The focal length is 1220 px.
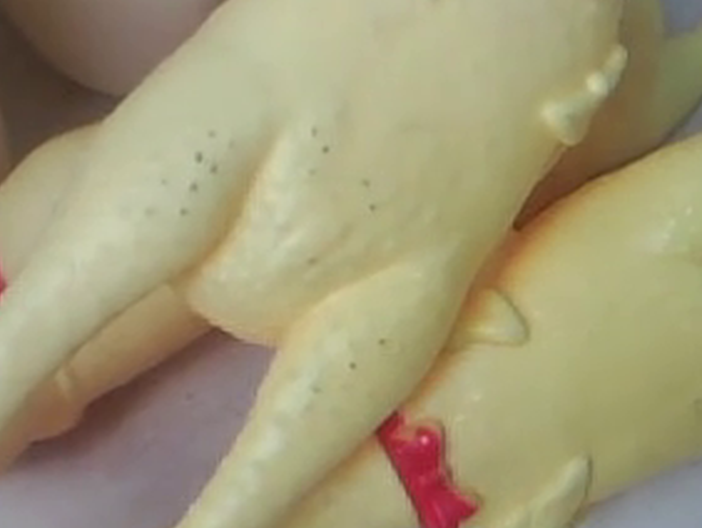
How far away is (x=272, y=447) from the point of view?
26.3 cm

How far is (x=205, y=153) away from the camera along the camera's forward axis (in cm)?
24.9

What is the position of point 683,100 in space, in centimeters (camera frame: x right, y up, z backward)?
(10.9, 5.4, -39.4)

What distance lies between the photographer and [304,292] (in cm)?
26.4

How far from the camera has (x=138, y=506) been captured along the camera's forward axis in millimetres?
343

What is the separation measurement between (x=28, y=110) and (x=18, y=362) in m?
0.168

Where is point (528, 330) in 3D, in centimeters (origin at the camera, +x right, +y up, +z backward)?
(4.3, -1.6, -29.4)

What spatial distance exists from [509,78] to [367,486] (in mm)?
104

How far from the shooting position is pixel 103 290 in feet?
0.823

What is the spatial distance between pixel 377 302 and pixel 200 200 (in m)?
0.044

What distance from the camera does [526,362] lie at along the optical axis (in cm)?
29.3

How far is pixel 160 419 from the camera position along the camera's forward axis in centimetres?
35.4

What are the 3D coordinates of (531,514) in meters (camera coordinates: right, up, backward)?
(0.045, -0.063, -0.306)

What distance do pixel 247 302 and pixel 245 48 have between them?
53 millimetres

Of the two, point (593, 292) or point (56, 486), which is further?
point (56, 486)

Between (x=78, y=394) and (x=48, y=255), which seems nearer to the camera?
(x=48, y=255)

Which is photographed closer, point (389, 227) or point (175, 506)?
point (389, 227)

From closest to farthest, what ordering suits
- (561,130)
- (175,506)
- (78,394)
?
(561,130) → (78,394) → (175,506)

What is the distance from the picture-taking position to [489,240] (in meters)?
0.279

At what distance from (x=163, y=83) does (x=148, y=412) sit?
0.411 feet

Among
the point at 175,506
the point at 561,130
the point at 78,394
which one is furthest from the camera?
the point at 175,506

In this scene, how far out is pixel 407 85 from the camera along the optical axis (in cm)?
25.9

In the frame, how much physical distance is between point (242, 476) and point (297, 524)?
1.58 inches
